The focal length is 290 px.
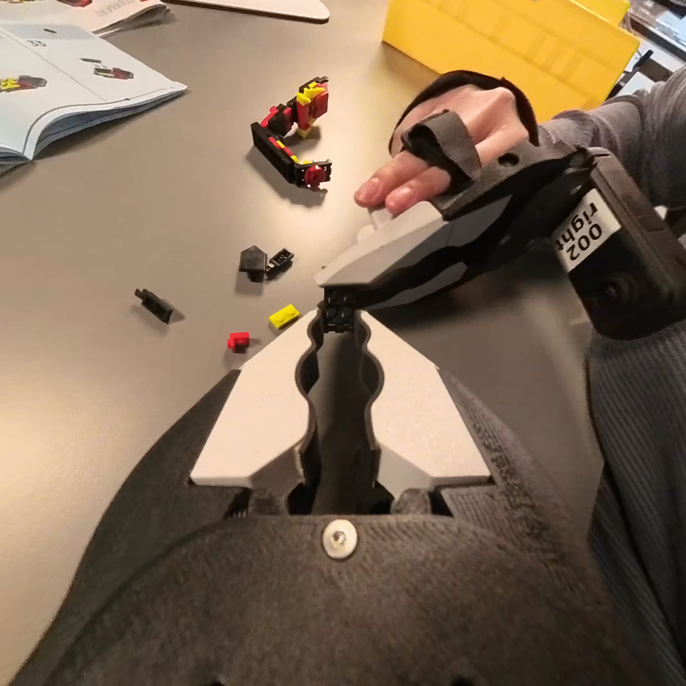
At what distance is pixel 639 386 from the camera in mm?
171

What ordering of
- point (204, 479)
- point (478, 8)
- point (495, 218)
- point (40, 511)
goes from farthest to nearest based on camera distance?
point (478, 8), point (495, 218), point (40, 511), point (204, 479)

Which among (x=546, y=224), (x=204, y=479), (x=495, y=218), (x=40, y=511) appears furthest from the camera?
(x=546, y=224)

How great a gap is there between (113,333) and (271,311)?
79 mm

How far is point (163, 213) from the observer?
0.600ft

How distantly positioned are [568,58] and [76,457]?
21.89 inches

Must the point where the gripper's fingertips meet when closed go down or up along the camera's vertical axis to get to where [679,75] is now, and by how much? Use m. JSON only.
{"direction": "up", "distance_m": 0.195}

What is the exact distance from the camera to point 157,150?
0.204 meters

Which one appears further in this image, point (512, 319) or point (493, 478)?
point (512, 319)

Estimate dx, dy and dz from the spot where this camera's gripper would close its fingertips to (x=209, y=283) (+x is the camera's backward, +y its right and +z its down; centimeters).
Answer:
(-1.8, -7.9, -2.0)

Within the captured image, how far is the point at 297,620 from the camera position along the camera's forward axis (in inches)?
1.63

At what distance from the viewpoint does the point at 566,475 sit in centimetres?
17.6

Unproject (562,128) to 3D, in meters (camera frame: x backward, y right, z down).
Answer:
(-0.235, 0.179, -0.175)

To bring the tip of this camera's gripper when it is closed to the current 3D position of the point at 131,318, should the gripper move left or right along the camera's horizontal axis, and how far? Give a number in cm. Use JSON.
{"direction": "left", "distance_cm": 11.1}

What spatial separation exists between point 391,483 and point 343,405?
0.290 ft

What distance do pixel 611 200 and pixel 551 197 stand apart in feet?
0.107

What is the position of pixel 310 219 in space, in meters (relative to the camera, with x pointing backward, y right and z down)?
(-0.214, -0.024, -0.092)

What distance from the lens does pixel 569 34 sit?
309 mm

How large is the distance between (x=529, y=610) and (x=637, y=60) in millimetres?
1508

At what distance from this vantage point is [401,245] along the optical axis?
13.4cm

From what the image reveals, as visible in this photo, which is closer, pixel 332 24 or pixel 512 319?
pixel 512 319

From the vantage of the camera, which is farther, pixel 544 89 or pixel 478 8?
pixel 544 89

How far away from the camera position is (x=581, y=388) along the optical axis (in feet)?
0.689

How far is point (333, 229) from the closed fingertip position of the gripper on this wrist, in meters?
0.095

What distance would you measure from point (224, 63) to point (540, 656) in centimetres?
40.7

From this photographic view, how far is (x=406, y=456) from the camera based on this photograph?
6.8 centimetres

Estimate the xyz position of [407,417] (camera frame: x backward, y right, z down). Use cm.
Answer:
(-7.8, 1.8, 2.0)
